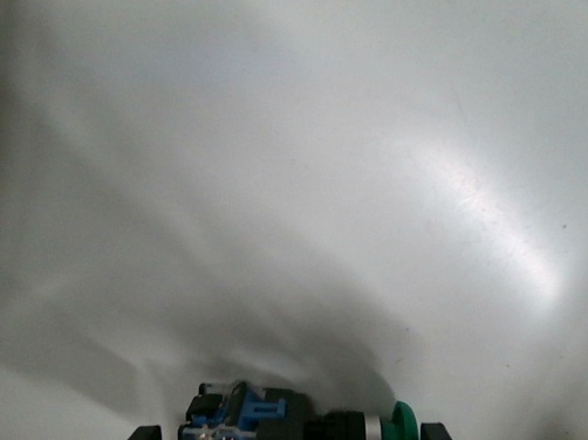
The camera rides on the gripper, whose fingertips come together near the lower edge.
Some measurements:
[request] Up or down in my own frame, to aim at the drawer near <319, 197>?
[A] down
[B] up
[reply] [B]
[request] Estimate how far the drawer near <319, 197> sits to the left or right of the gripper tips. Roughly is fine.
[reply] 10 mm to the right
